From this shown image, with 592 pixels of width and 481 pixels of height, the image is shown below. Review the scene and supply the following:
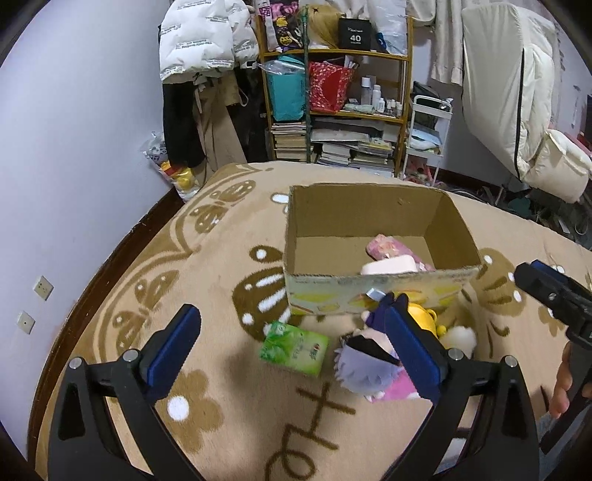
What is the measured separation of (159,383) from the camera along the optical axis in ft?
0.198

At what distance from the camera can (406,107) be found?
825mm

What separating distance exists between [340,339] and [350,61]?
3.514ft

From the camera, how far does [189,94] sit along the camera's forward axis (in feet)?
2.622

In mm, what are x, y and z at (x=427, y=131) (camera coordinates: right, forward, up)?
(691, 928, 568)

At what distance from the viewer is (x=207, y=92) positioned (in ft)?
2.747

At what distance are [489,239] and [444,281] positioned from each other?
0.290 metres

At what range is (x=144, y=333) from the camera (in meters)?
0.274

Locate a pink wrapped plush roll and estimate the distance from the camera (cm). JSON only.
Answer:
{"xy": [389, 246], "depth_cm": 33.3}

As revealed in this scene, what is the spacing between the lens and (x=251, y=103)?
41.45 inches

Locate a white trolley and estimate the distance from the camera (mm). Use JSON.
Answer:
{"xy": [426, 137], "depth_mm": 896}

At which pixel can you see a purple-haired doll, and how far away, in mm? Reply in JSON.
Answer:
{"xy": [366, 365], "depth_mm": 184}

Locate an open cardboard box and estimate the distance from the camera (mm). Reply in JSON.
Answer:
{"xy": [381, 287], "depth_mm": 230}

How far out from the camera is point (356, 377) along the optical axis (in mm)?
184

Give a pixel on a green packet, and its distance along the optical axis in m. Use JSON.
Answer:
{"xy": [294, 346], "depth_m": 0.246}

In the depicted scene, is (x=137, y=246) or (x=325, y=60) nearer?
(x=325, y=60)

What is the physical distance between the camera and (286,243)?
0.793ft

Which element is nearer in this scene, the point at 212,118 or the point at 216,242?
the point at 216,242

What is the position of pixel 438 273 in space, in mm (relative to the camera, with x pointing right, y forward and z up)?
(157, 210, -34)

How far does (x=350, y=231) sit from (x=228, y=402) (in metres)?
0.314

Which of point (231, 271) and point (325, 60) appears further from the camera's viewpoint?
point (325, 60)

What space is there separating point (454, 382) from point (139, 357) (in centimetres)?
11.0

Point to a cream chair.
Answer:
[518, 104]
